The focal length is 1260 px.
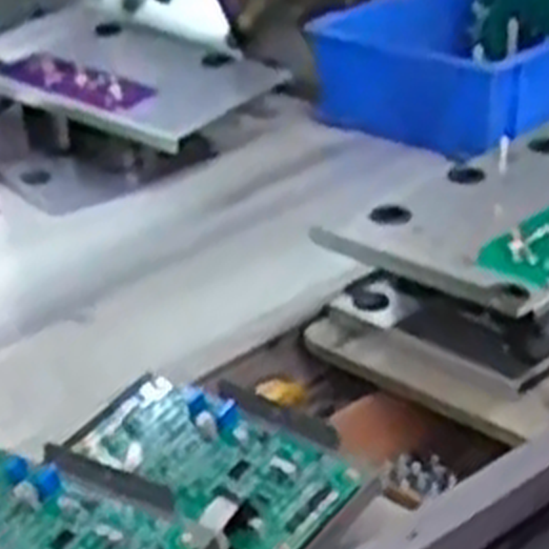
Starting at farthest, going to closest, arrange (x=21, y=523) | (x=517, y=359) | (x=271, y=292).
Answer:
1. (x=271, y=292)
2. (x=517, y=359)
3. (x=21, y=523)

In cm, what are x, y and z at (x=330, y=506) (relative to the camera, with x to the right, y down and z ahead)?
(2.5, 10.3, 55.5)

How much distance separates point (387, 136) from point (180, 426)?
1.616 feet

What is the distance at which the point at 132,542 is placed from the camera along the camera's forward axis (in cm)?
52.6

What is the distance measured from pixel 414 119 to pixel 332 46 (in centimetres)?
9.2

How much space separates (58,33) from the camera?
44.86 inches

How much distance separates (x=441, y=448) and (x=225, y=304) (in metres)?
0.164

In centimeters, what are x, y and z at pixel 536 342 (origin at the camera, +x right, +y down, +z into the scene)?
(15.1, 3.9, 71.7)

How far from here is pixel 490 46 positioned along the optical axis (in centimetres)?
119.1

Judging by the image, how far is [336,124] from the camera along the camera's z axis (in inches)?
42.47

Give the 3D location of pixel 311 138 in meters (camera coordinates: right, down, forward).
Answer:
(0.032, -0.114, 1.075)

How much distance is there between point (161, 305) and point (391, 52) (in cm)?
31.1

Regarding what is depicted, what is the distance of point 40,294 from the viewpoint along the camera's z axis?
39.53 inches

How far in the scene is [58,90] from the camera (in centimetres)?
104.0

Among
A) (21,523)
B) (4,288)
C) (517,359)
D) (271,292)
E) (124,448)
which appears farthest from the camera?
(4,288)

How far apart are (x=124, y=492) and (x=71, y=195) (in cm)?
53.6

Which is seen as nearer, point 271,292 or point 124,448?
point 124,448

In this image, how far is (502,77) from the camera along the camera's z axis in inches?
38.01

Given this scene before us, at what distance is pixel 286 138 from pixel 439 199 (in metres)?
0.294

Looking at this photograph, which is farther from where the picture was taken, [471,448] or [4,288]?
[4,288]

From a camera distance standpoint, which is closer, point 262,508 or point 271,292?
point 262,508

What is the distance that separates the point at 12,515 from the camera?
0.557m

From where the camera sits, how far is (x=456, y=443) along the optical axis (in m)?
0.769
